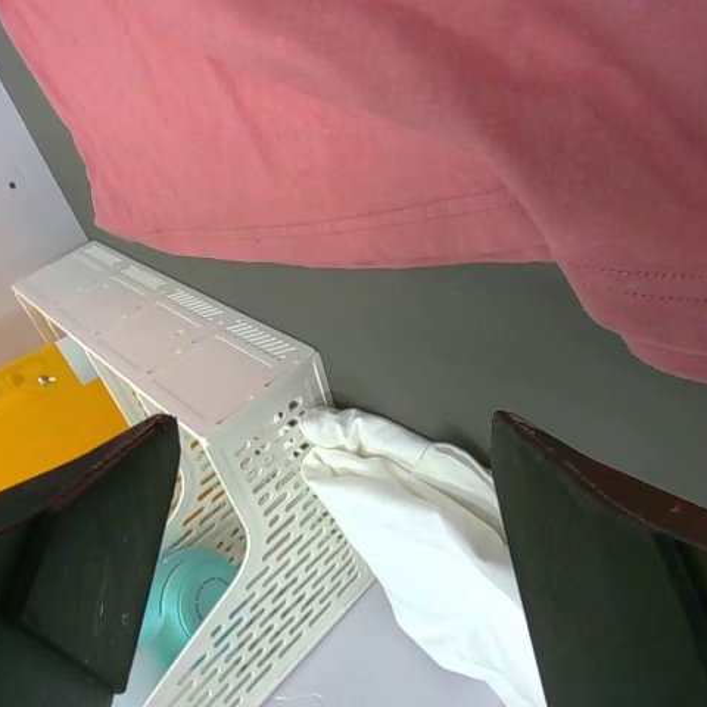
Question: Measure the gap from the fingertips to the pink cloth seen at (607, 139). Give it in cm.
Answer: Distance from the claw tips to the pink cloth is estimated at 10.1 cm.

